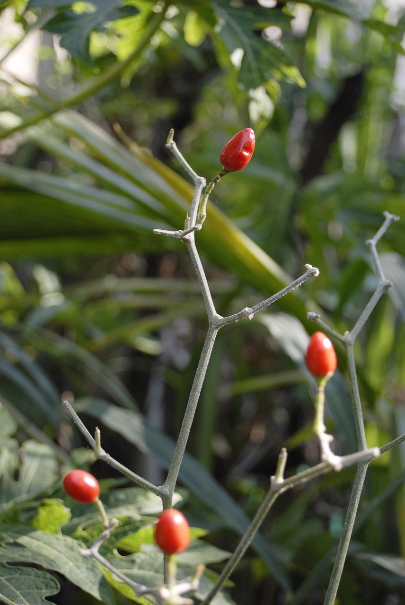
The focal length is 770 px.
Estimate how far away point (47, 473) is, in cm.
29.1
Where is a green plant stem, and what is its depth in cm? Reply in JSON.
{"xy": [357, 414], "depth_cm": 20.0}
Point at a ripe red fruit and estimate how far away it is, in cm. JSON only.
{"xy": [172, 531], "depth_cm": 15.8}
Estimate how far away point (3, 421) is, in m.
0.277
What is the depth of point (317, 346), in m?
0.186
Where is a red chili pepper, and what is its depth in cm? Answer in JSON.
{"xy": [238, 151], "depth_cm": 19.5}
